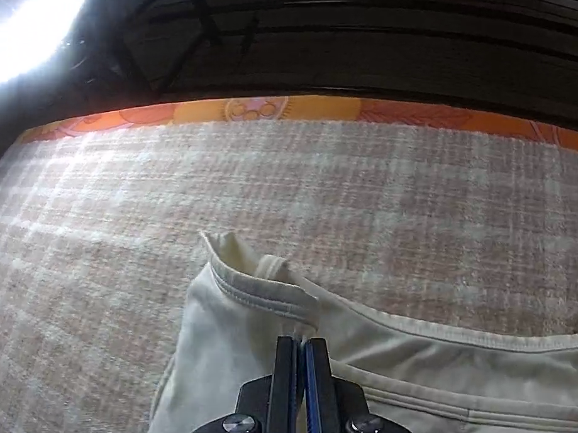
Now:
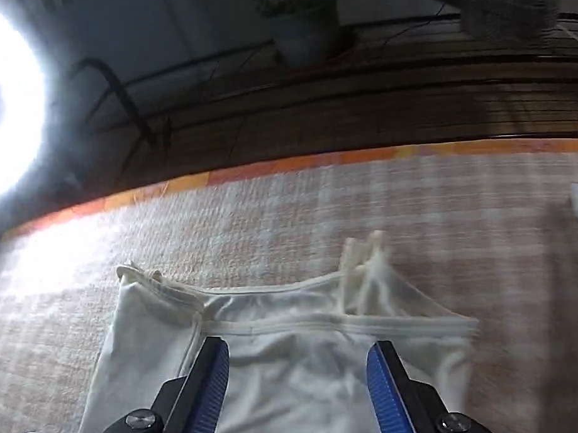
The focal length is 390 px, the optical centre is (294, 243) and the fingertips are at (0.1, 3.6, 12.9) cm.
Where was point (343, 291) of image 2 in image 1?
out of view
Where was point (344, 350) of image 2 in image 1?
out of view
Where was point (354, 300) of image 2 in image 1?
out of view
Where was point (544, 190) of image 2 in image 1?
out of view
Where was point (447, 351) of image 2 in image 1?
out of view
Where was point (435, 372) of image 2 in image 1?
out of view
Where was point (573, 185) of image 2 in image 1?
out of view
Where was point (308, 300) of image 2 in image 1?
[553, 375]
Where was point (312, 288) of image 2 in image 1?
[559, 355]
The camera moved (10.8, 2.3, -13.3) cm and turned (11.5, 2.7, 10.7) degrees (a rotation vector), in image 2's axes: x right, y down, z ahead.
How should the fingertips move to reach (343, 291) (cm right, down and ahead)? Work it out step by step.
Match in image 1: out of view, so can't triangulate
Depth by eye ≈ 24.2 cm
Right of the camera = (x - centre x) * depth / focal length = (343 - 294) * 24.2 / 390 = 3.0 cm
Down from the camera = (y - centre y) * depth / focal length = (291 - 243) * 24.2 / 390 = 3.0 cm
From the fingertips = (right, down, depth) - fingertips = (3.0, 3.0, 24.2) - (0.1, 3.6, 12.9) = (2.9, -0.6, 11.3) cm
Is that point where the fingertips would close? no
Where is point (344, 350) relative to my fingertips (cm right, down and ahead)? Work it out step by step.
Match in image 1: out of view, so can't triangulate
Depth by eye ≈ 22.1 cm
Right of the camera ≈ 2.9 cm
Down from the camera ≈ 6.2 cm
From the fingertips = (right, down, depth) - fingertips = (2.9, 6.2, 22.1) - (0.1, 3.6, 12.9) = (2.8, 2.6, 9.2) cm
Is that point where the fingertips would close? no
